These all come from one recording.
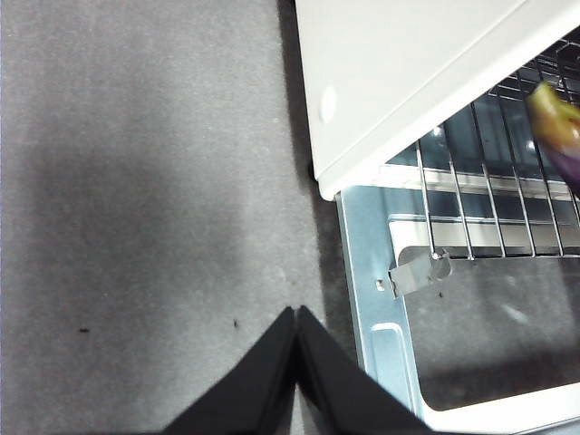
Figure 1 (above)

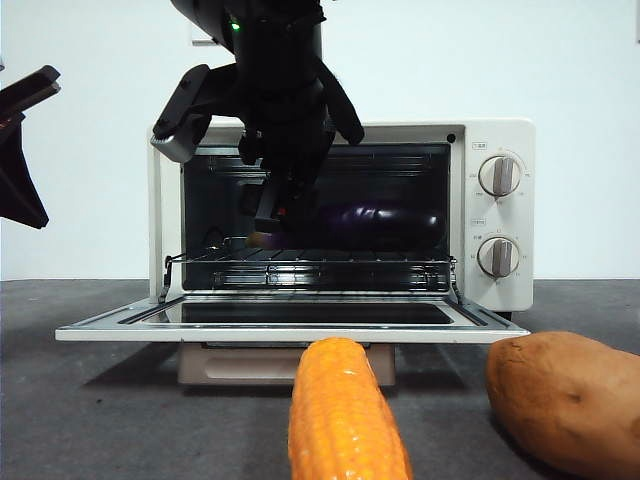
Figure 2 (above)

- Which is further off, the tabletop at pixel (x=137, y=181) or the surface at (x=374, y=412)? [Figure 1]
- The tabletop at pixel (x=137, y=181)
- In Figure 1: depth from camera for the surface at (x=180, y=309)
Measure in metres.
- Roughly 0.218 metres
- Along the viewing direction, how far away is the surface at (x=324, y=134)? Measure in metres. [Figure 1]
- Roughly 0.236 metres
